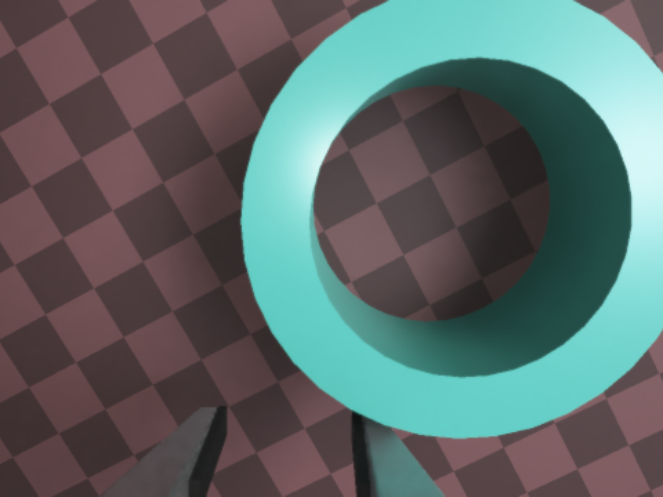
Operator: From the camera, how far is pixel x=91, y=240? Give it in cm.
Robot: 17.9 centimetres.
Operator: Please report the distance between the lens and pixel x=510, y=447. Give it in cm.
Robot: 19.3 centimetres.
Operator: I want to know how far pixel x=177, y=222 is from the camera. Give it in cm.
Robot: 17.9 centimetres.
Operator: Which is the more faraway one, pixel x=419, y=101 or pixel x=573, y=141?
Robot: Pixel x=419, y=101.
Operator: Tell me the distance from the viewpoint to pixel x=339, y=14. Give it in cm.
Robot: 16.9 centimetres.
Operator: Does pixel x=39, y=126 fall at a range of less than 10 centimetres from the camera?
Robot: No.
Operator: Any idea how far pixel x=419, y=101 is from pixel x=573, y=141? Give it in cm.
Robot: 4.8 centimetres.
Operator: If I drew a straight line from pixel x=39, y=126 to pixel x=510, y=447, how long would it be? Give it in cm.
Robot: 18.9 centimetres.
